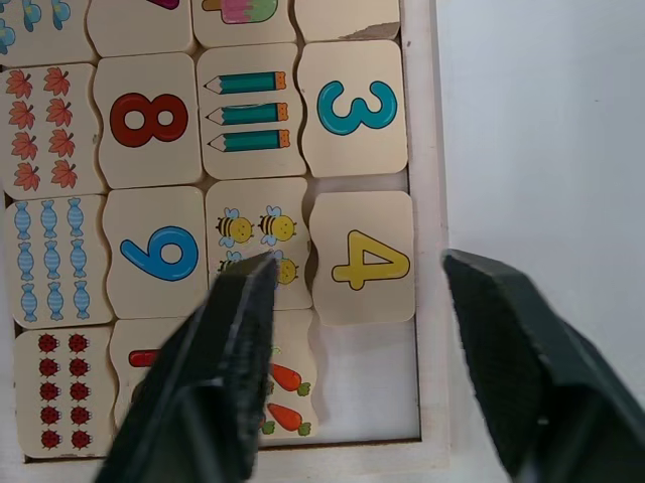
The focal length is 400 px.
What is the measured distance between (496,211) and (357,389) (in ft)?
0.21

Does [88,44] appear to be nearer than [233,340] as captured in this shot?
No

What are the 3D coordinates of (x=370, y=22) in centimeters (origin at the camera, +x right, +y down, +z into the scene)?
(1.3, -5.8, 10.5)

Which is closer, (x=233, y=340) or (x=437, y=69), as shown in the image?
(x=233, y=340)

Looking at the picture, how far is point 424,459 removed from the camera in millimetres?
113

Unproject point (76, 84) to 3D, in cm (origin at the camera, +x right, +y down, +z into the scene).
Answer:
(-6.7, -4.3, 10.6)

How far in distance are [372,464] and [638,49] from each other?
0.453 ft

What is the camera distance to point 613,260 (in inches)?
4.29

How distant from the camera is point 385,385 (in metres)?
0.11

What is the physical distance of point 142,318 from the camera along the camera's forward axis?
0.11 metres

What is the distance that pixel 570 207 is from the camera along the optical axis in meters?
0.11

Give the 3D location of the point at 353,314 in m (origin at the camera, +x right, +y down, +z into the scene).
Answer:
(0.009, 0.020, 0.109)

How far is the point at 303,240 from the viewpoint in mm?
107

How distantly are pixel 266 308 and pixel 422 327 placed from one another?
0.145 feet

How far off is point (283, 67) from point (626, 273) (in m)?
0.11

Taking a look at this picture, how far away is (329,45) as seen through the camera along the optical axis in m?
0.10

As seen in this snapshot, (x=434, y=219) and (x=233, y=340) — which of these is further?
(x=434, y=219)

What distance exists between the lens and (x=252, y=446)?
0.08 meters

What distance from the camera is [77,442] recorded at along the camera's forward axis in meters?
0.11

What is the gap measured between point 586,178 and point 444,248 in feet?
0.14

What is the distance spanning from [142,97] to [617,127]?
13.1 centimetres
